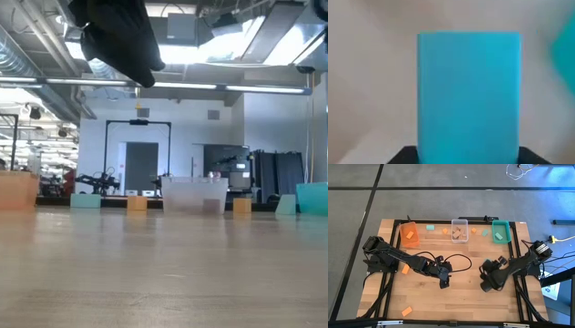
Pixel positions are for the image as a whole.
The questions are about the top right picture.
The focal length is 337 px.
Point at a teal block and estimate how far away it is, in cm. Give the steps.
Position in the image: (467, 129)
Opposite edges: (418, 134), (518, 134)
Size in the image = 518 - 418 = 100 px
Physical size: about 2.8 cm
Distance = focal length * physical size / size in the image = 337 * 2.8 / 100 = 9.4 cm
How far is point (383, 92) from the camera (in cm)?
22.3
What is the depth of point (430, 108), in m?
0.094
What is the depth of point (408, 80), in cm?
23.4
